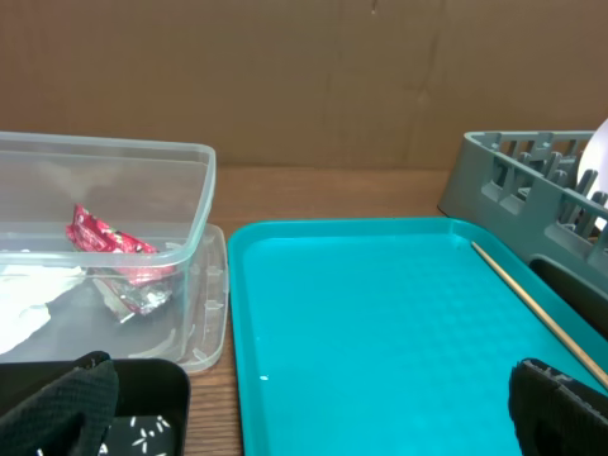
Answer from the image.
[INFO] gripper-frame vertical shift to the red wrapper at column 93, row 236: 9.1 cm down
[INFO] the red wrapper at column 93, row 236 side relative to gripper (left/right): left
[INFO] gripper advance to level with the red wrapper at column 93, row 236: 24.9 cm
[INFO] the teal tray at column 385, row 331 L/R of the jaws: right
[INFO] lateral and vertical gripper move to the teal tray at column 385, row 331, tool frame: 5.8 cm right, 15.4 cm down
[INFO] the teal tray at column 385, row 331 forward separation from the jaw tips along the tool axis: 19.9 cm
